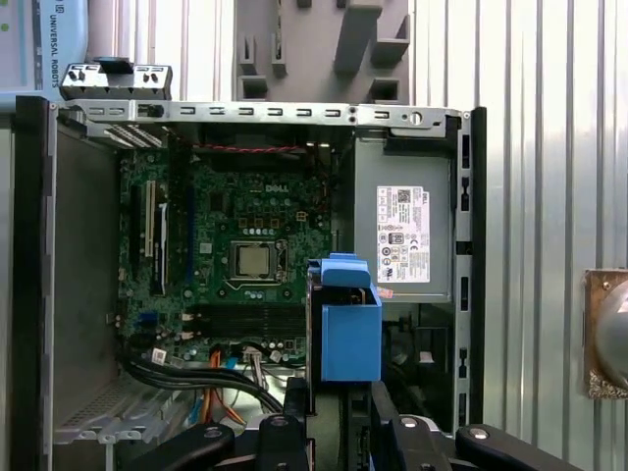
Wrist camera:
Estimate depth: the surface at <355, 125>. [centimetres] 29.7
Can you measure the surface at <495, 437> to the surface at <591, 444>? [centimetres] 52.0
How far from the surface at <214, 228> is the surface at <355, 125>? [centimetres] 22.2
Estimate the distance from the camera to the surface at <495, 437>. [centimetres] 10.3
